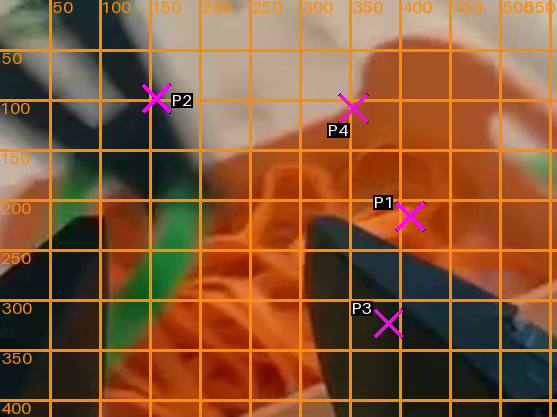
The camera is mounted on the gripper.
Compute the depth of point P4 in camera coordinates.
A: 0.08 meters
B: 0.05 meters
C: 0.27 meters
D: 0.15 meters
C
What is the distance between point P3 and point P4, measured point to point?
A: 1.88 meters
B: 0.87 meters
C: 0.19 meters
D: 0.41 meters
C
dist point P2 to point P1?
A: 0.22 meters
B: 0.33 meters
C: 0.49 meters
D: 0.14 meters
D
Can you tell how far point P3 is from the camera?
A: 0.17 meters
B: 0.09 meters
B
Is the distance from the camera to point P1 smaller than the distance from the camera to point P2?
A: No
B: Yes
A
